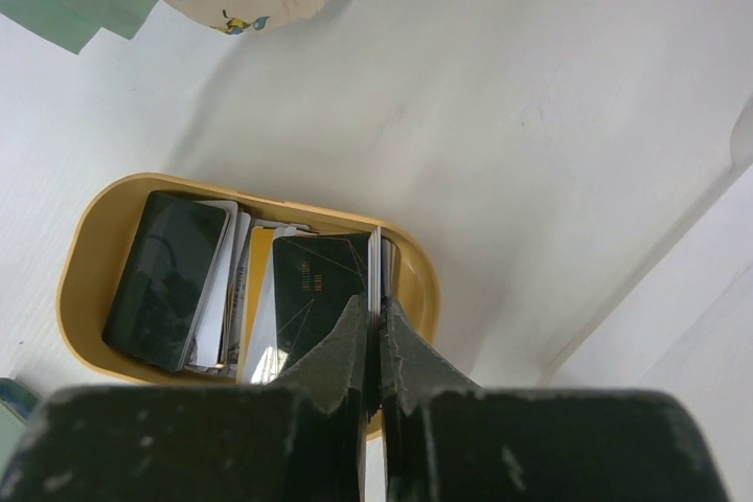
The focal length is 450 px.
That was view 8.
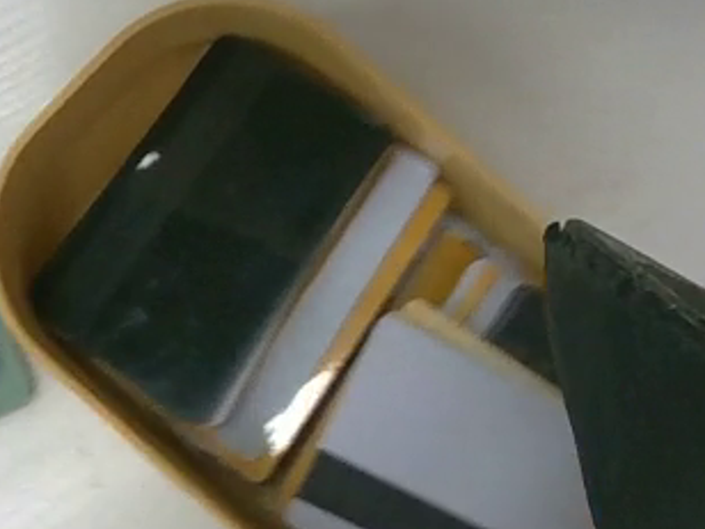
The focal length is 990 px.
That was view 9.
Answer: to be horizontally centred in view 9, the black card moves right.
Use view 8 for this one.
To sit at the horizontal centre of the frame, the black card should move right.
